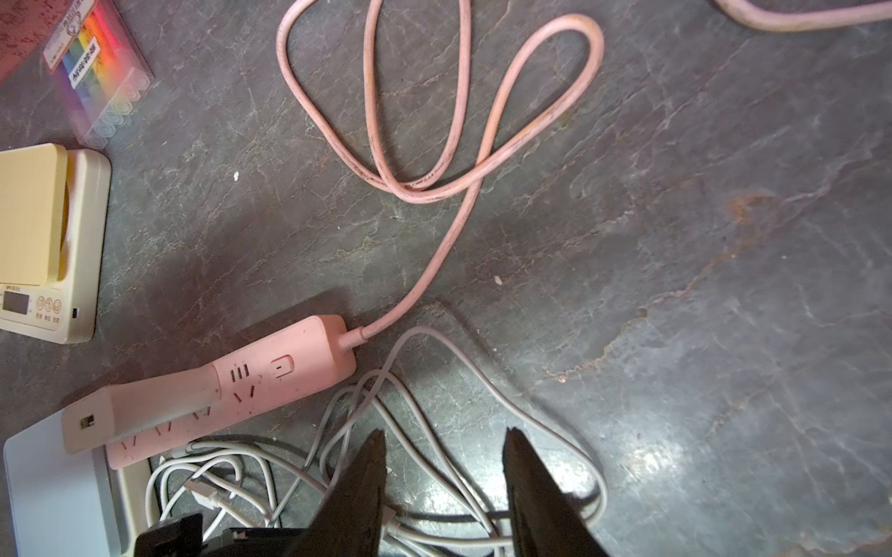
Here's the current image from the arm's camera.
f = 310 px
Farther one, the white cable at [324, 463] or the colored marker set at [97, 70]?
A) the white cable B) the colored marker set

B

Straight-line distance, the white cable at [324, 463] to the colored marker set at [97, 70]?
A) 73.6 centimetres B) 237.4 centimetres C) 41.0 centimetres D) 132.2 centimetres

C

